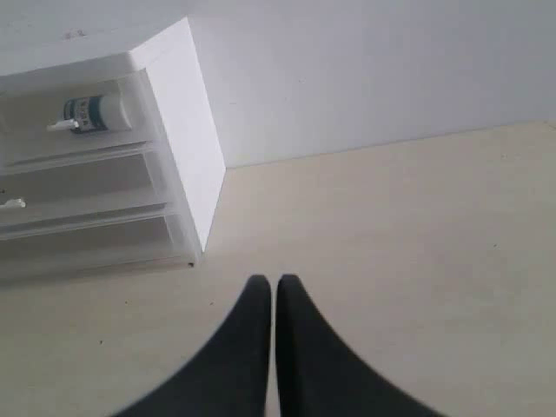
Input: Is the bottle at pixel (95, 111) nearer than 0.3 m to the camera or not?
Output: no
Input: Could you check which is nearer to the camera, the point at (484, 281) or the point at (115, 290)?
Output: the point at (484, 281)
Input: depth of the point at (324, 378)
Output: 0.069 m
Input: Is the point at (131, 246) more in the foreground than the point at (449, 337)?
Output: no
